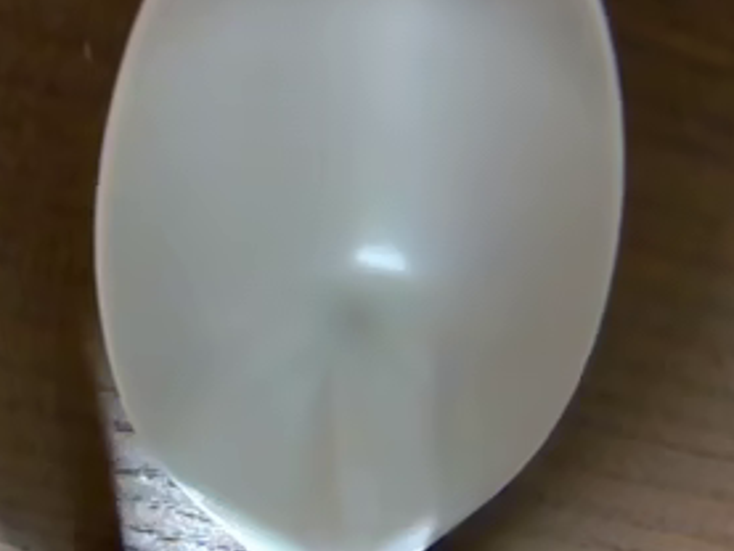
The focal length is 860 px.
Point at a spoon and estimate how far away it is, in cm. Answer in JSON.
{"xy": [356, 221], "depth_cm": 6.6}
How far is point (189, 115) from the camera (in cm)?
6.2
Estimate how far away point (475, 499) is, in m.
0.075
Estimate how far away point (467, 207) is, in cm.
6.5
